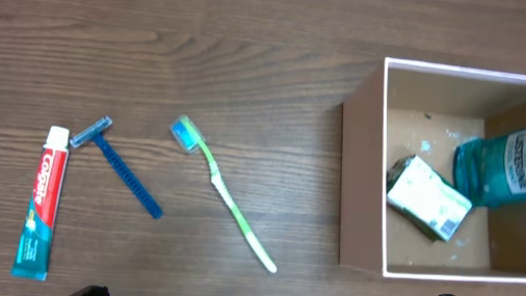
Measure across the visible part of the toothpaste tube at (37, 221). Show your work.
True size ≈ 14.5 cm
Edges: (28, 277), (55, 126)
Size in pixels = √((55 - 28)² + (277 - 126)²) = 153 px
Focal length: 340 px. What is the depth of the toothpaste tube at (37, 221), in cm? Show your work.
Distance from the camera = focal length × true size / size in pixels = 340 × 14.5 / 153 = 32.2 cm
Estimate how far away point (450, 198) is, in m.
0.363
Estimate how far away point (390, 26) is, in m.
0.415
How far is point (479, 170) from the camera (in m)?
0.361
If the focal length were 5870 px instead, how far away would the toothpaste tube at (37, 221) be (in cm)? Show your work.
Distance from the camera = focal length × true size / size in pixels = 5870 × 14.5 / 153 = 556.3 cm
